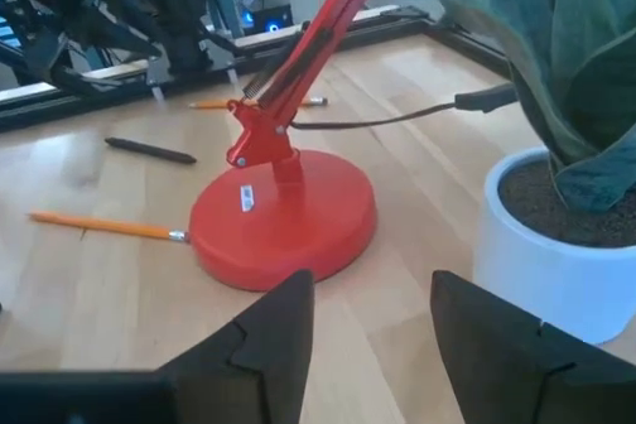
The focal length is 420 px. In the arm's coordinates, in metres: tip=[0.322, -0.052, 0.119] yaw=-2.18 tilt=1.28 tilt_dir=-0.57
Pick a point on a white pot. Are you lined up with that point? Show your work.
White pot: pixel (581, 256)
Going straight down, the gripper lands: below the picture
Error right in the picture ≈ 0.090 m
Error up in the picture ≈ 0.064 m
Picture right, in the arm's axes = (cos(yaw), sin(yaw)) = (cos(-2.18), sin(-2.18)) = (-0.572, -0.820)
Picture up, in the arm's axes = (-sin(yaw), cos(yaw)) = (0.820, -0.572)
Move = error right · picture right + error up · picture up = 0.090 · (-0.572, -0.820) + 0.064 · (0.820, -0.572) = (0.001, -0.110) m
Target = tip + move = (0.322, -0.052) + (0.001, -0.110) = (0.323, -0.162) m
Distance to move = √(0.001² + (-0.110)²) = 0.110 m
Lined up (within 0.02 m)? 0.110 ≥ 0.02, so no
